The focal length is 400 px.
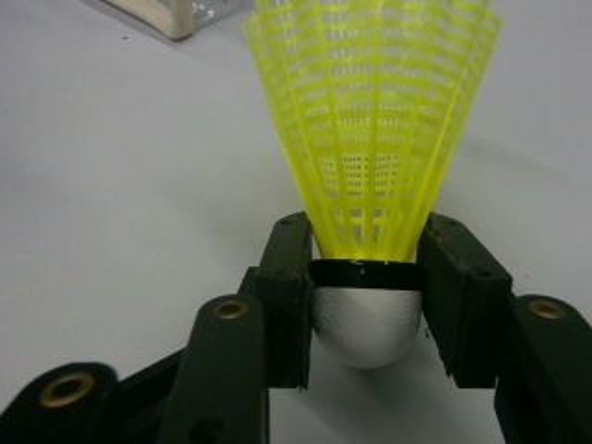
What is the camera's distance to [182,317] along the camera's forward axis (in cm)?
12.3

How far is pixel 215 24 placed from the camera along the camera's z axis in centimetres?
19.0

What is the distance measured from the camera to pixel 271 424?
0.105 meters

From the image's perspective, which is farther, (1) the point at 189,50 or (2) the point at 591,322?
(1) the point at 189,50

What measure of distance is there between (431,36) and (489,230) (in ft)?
0.260

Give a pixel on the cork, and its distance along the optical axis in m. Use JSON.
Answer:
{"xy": [367, 320], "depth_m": 0.075}

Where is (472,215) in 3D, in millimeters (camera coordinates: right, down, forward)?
(58, -2, 128)

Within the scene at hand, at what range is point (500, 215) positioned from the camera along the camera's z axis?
0.127 metres

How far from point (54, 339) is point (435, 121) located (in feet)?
0.403

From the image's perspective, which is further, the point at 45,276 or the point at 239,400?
the point at 45,276

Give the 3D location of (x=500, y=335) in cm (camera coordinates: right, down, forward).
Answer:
(3.5, 1.9, 6.5)

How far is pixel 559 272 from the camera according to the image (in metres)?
0.115

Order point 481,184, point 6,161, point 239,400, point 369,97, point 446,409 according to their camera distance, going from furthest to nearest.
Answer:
point 6,161 > point 481,184 > point 446,409 > point 369,97 > point 239,400

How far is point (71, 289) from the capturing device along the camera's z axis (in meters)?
0.132

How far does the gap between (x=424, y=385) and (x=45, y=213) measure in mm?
137

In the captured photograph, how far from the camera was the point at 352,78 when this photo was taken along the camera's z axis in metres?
0.069

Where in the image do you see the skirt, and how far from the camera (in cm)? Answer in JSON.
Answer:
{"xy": [370, 130], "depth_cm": 7.0}

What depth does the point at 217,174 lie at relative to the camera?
14.8cm

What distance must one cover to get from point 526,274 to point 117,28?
0.666 ft
